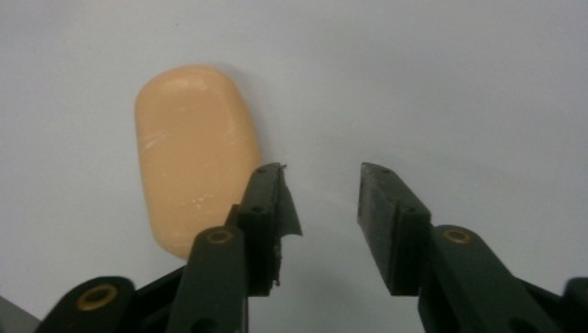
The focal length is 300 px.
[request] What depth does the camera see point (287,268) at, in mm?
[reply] Around 151 mm
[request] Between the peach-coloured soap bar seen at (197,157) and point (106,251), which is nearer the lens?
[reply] The peach-coloured soap bar seen at (197,157)
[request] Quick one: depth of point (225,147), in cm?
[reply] Around 14.1 cm
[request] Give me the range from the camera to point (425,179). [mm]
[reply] Around 150 mm
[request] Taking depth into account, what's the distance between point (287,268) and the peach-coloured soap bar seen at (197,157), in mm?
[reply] Around 70 mm
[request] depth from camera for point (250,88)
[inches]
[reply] Around 6.5 in
